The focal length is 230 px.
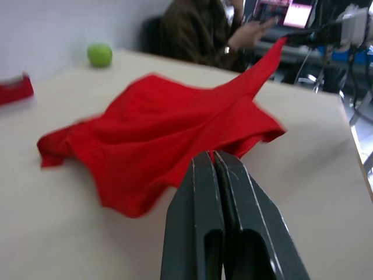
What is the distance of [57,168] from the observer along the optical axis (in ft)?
1.175

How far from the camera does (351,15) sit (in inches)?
14.43

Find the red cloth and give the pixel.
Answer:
(164,133)

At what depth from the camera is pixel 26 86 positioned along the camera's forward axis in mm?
503

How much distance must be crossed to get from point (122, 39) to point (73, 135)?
1.921ft

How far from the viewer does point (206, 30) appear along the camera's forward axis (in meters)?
0.991

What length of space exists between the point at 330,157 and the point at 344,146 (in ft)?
0.213

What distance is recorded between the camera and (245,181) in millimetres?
70

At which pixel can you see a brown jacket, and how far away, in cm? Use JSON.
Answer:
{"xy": [198, 35], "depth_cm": 100.6}

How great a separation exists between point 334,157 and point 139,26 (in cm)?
78.4

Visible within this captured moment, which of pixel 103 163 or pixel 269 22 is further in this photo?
pixel 269 22

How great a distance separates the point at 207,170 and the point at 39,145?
0.384 m

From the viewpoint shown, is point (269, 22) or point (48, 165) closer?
point (48, 165)

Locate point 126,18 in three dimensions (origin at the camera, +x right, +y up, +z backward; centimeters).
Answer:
(-21.3, 42.6, -80.4)

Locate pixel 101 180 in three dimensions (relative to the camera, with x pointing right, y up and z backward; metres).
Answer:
(-0.108, -0.052, -0.288)

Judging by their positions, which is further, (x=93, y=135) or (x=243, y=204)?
(x=93, y=135)

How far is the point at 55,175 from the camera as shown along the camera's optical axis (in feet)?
1.138

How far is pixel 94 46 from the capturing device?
718mm

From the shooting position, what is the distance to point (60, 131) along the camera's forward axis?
0.373 meters
